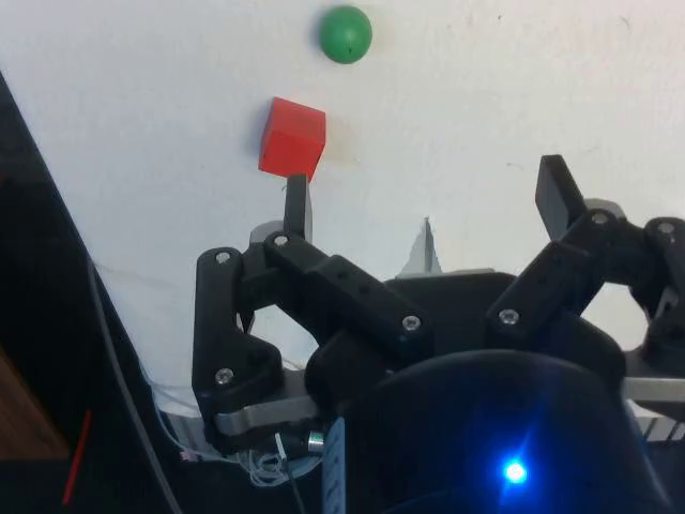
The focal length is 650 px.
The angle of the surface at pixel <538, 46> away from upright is 90°.
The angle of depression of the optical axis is 45°.
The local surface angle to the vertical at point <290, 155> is 88°.
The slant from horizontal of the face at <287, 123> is 88°.
